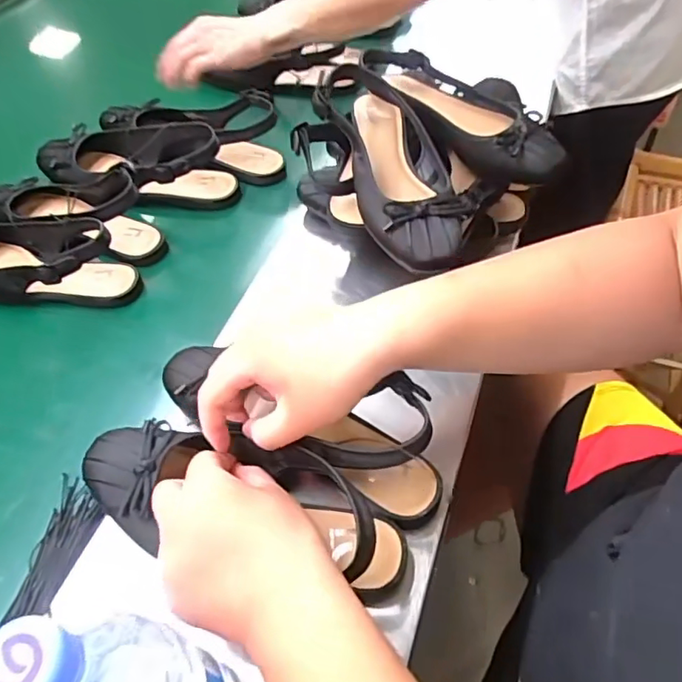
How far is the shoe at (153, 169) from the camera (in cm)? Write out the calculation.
Edge pixels: (42, 173), (231, 174)
Physical size parallel to the image plane: about 23.8 cm
Size in pixels = sqrt((231 - 42)^2 + (174 - 173)^2) = 189 px
Focal length: about 560 px
Depth = focal length * physical size / size in pixels = 560 * 23.8 / 189 = 70.5 cm
